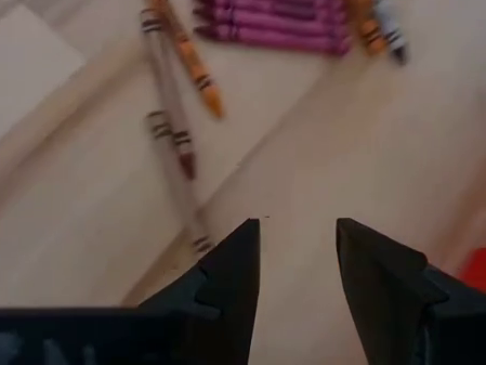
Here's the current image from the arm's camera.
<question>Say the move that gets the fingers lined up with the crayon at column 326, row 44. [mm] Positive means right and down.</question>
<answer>23, -56</answer>
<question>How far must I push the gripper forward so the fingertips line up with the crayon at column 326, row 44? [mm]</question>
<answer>128</answer>
